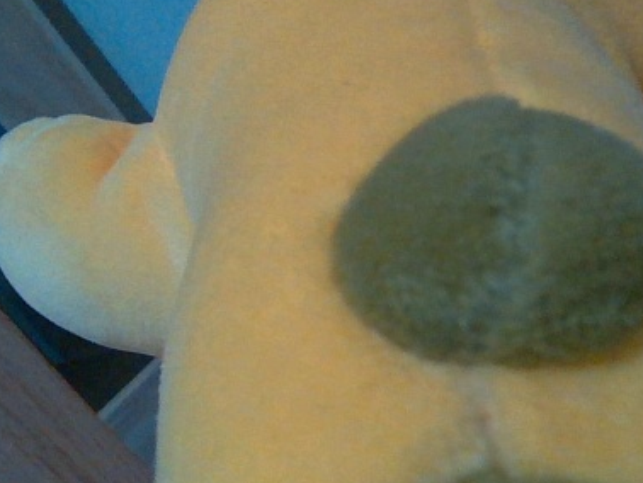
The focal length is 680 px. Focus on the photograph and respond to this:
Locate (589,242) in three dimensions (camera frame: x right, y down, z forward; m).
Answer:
(0.027, 0.000, 0.066)

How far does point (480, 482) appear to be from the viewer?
0.059 meters

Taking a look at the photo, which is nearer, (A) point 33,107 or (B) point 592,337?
(B) point 592,337

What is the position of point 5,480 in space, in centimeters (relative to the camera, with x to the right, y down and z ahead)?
(-6.8, 5.2, 15.3)

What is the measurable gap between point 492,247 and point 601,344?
0.048 feet

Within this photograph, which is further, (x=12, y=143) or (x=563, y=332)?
(x=12, y=143)

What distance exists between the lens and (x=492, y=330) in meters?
0.064

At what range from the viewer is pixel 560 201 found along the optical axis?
67mm

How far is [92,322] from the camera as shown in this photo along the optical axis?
0.139 metres

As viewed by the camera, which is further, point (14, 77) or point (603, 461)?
point (14, 77)

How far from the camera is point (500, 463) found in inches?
2.36

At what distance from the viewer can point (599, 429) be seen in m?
0.062

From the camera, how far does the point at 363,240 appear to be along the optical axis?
2.79 inches

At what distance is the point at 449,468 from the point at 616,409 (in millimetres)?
18

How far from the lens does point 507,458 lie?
2.37 inches

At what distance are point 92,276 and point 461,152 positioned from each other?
0.280 ft

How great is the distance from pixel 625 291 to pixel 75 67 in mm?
479
